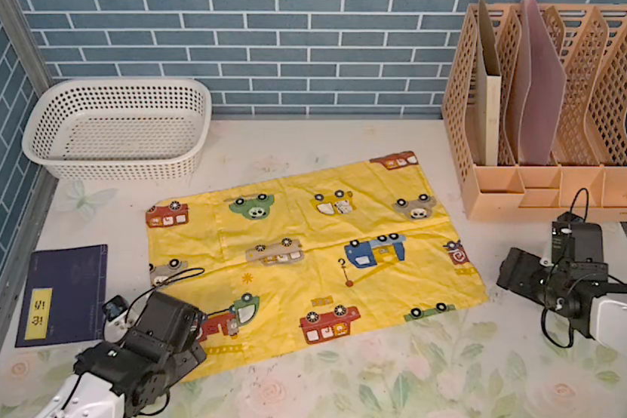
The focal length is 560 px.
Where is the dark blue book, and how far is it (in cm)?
(60, 304), 93.9 cm
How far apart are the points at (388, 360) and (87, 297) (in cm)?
51.8
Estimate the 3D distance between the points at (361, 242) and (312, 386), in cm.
27.3
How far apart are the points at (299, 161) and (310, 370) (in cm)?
43.4
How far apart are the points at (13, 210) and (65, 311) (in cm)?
27.0
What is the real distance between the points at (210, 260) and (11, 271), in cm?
38.3
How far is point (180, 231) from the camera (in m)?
1.05
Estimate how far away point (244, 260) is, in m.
1.00
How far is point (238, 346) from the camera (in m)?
0.90
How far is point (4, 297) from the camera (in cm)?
101.1
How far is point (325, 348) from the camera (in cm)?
90.5
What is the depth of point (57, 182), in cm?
112.4
